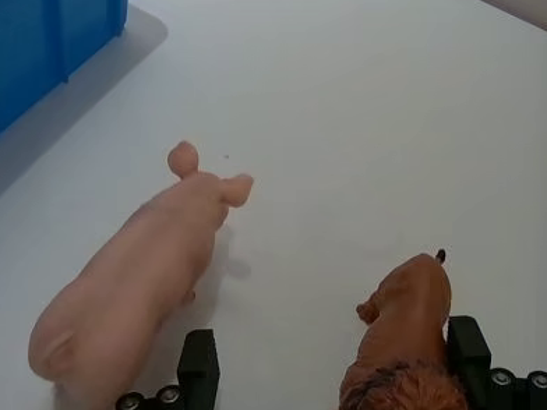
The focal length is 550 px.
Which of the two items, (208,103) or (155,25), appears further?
(155,25)

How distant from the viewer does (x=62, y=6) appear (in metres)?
0.229

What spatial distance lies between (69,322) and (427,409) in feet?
0.316

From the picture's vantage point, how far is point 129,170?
24.0 cm

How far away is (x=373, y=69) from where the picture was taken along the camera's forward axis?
0.331 meters

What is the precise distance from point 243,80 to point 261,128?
0.125ft

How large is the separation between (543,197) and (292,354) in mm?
175

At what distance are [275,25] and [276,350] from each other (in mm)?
212

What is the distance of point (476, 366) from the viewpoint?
0.496 ft

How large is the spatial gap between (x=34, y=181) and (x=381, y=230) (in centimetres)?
14.8

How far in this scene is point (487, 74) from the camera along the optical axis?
0.354 m

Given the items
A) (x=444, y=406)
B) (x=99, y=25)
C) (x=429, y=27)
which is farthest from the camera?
(x=429, y=27)

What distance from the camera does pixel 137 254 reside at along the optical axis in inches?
6.54

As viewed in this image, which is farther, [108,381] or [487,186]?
[487,186]

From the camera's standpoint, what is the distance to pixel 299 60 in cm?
32.0

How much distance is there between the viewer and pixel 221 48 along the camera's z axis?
311 mm

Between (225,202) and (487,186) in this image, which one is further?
(487,186)

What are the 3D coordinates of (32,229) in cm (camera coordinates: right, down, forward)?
(-8.9, 0.9, 21.2)

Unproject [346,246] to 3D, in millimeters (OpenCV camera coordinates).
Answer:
(32, 18, 240)

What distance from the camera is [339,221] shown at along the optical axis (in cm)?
24.9

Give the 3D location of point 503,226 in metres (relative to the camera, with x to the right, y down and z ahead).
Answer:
(0.116, 0.011, 0.270)

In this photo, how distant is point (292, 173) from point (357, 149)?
0.043m

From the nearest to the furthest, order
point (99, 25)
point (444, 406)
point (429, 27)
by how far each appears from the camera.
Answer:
point (444, 406) < point (99, 25) < point (429, 27)
